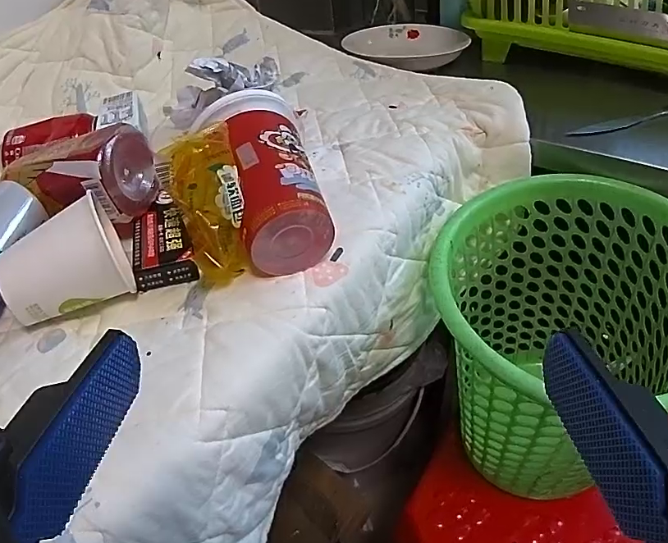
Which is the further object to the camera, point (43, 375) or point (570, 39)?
point (570, 39)

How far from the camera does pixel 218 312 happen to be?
310 millimetres

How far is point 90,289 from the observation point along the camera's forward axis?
0.962ft

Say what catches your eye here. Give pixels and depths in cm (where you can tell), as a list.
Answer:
- green dish rack (528, 34): 57.7 cm
- white bowl (405, 45)
- green mesh basket (594, 291)

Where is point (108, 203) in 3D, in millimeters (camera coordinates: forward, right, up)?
(334, -161, 45)

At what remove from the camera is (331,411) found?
1.213 ft

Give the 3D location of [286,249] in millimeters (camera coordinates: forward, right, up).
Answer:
(316, -29, 13)

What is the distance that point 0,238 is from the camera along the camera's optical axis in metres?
0.303

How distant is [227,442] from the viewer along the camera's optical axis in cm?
26.1

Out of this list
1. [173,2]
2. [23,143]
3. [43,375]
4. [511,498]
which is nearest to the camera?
[43,375]

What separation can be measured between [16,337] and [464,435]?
0.405m

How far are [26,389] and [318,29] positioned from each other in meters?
0.778

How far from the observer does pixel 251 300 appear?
317 millimetres

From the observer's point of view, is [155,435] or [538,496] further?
[538,496]

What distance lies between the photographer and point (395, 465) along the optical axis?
848 mm

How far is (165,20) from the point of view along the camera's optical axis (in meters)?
0.589

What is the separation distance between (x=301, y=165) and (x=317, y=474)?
25.67 inches
